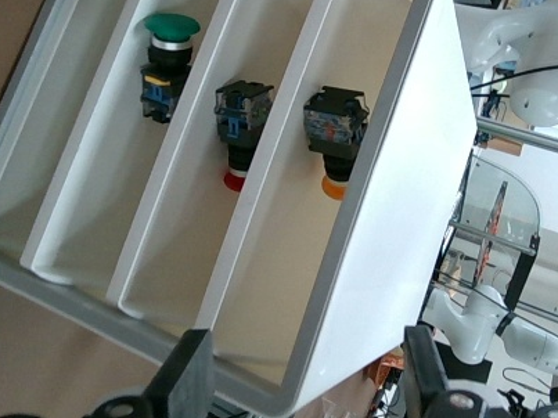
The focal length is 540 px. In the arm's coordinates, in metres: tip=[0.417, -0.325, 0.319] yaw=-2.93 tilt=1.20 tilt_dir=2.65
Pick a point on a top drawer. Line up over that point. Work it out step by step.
Top drawer: pixel (353, 270)
Where the gripper would land: left of the picture
Error right in the picture: about 0.102 m
Error up in the picture: about -0.106 m
Picture right, in the arm's axes = (cos(yaw), sin(yaw)) = (cos(-2.93), sin(-2.93)) = (-0.978, -0.210)
Picture up, in the arm's axes = (-sin(yaw), cos(yaw)) = (0.210, -0.978)
Move = error right * picture right + error up * picture up = 0.102 * (-0.978, -0.210) + (-0.106) * (0.210, -0.978) = (-0.122, 0.082) m
New position = tip + move = (0.417, -0.325) + (-0.122, 0.082) = (0.295, -0.243) m
Distance to move = sqrt((-0.122)^2 + 0.082^2) = 0.147 m
Lined up before the move (within 0.02 m)? 0.147 >= 0.02, so no
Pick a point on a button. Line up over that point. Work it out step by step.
Button: pixel (335, 125)
Where the gripper would land: left of the picture
Error right in the picture: about 0.176 m
Error up in the picture: about -0.067 m
Picture right, in the arm's axes = (cos(yaw), sin(yaw)) = (cos(-2.93), sin(-2.93)) = (-0.978, -0.210)
Picture up, in the arm's axes = (-sin(yaw), cos(yaw)) = (0.210, -0.978)
Move = error right * picture right + error up * picture up = 0.176 * (-0.978, -0.210) + (-0.067) * (0.210, -0.978) = (-0.186, 0.029) m
New position = tip + move = (0.417, -0.325) + (-0.186, 0.029) = (0.231, -0.296) m
Distance to move = sqrt((-0.186)^2 + 0.029^2) = 0.188 m
Lined up before the move (within 0.02 m)? 0.188 >= 0.02, so no
